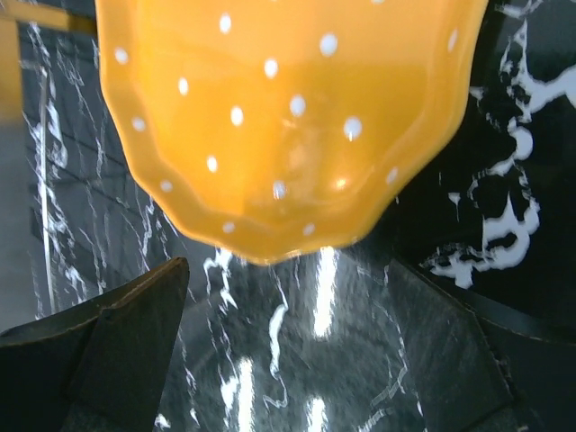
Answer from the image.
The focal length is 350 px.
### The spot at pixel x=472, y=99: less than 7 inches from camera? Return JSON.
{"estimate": true}

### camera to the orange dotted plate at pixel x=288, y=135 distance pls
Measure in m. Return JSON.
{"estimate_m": 0.16}

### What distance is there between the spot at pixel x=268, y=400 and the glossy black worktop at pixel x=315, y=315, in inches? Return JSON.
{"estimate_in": 3}

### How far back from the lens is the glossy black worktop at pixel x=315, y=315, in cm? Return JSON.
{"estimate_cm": 18}

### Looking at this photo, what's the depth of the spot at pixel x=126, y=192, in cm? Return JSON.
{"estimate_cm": 25}

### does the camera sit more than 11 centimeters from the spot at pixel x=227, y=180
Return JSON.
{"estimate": true}

